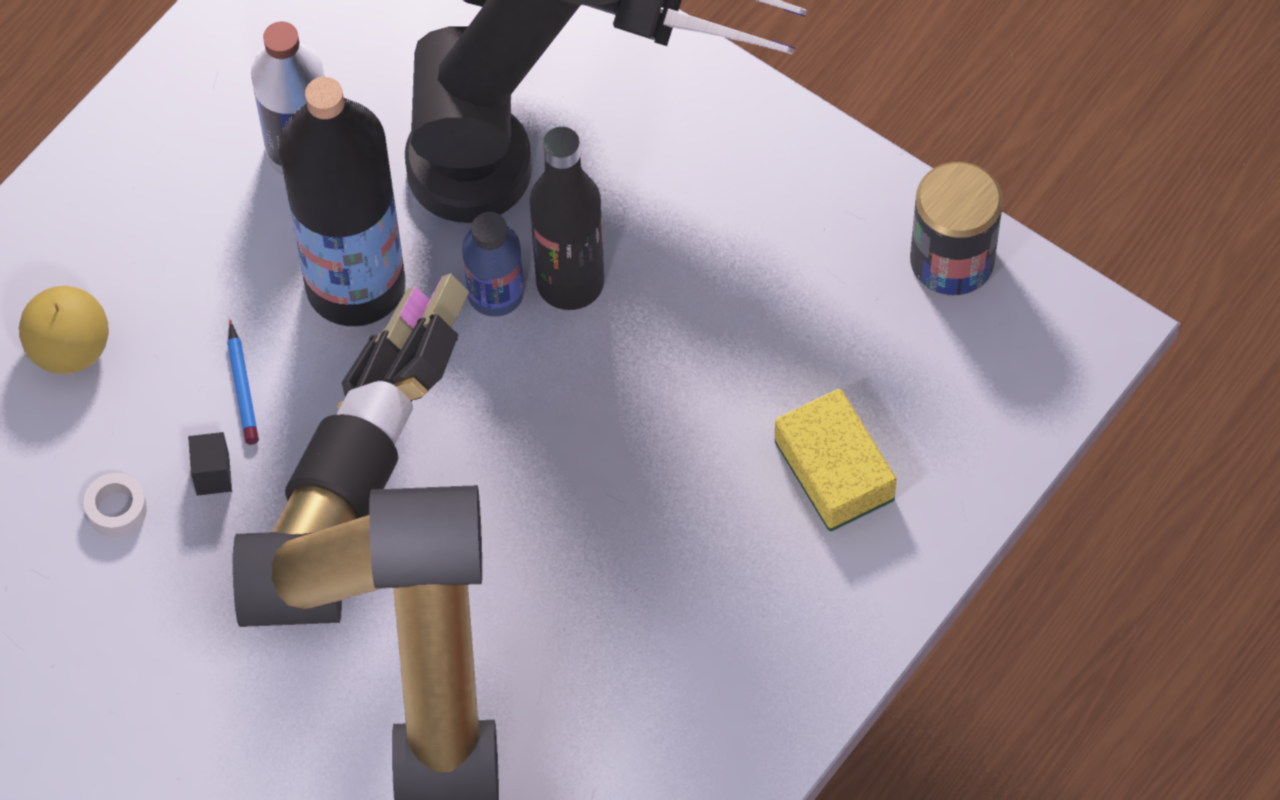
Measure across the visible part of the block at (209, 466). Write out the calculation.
Physical size: about 5.1 cm
Endpoints: (206, 434), (213, 493)
Apparent size = sqrt((213 - 206)^2 + (493 - 434)^2) = 59 px
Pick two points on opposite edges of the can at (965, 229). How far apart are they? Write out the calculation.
Physical size: about 7.3 cm
Endpoints: (913, 223), (998, 234)
Apparent size = sqrt((998 - 913)^2 + (234 - 223)^2) = 86 px
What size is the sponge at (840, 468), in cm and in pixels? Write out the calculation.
Physical size: about 10.7 cm
Endpoints: (802, 406), (868, 513)
Apparent size = sqrt((868 - 802)^2 + (513 - 406)^2) = 126 px
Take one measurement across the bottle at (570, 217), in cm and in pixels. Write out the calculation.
Physical size: about 5.9 cm
Endpoints: (531, 220), (601, 216)
Apparent size = sqrt((601 - 531)^2 + (220 - 216)^2) = 70 px
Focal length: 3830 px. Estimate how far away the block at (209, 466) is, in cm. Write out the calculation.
Distance from the camera = focal length * physical size / apparent size = 3830 * 5.1 / 59 = 331.1 cm
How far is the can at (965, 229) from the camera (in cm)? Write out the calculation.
Distance from the camera = focal length * physical size / apparent size = 3830 * 7.3 / 86 = 325.1 cm
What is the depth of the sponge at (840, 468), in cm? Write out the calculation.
Distance from the camera = focal length * physical size / apparent size = 3830 * 10.7 / 126 = 325.2 cm
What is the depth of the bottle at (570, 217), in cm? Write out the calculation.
Distance from the camera = focal length * physical size / apparent size = 3830 * 5.9 / 70 = 322.8 cm
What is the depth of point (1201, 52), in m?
4.205
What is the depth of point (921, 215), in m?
3.241
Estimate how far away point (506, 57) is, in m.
3.169
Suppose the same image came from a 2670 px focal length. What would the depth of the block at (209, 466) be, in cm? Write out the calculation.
Distance from the camera = focal length * physical size / apparent size = 2670 * 5.1 / 59 = 230.8 cm
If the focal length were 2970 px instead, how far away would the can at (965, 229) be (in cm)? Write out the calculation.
Distance from the camera = focal length * physical size / apparent size = 2970 * 7.3 / 86 = 252.1 cm
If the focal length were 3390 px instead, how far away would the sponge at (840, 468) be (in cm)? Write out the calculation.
Distance from the camera = focal length * physical size / apparent size = 3390 * 10.7 / 126 = 287.9 cm
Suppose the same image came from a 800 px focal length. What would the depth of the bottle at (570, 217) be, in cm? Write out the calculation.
Distance from the camera = focal length * physical size / apparent size = 800 * 5.9 / 70 = 67.4 cm
